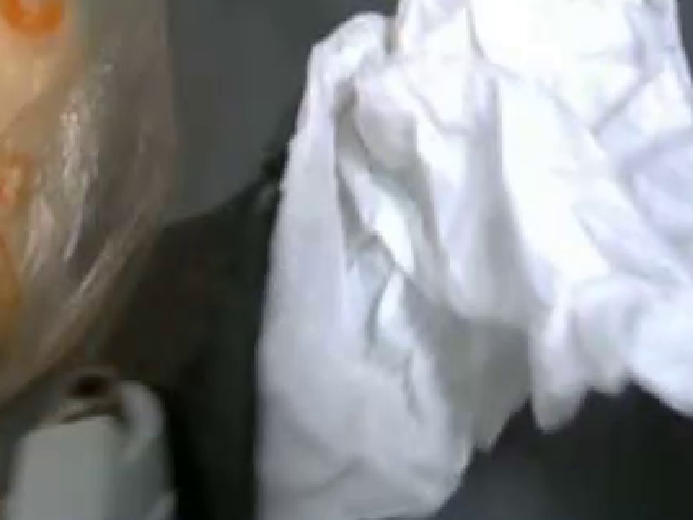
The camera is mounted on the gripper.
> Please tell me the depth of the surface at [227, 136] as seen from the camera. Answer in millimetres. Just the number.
137
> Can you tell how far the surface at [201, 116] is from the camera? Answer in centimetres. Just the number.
13.9
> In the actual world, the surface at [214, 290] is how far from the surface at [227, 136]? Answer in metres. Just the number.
0.044
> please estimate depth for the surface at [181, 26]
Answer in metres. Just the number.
0.147
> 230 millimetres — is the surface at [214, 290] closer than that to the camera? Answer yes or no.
Yes.
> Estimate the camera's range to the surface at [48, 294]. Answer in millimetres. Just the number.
113
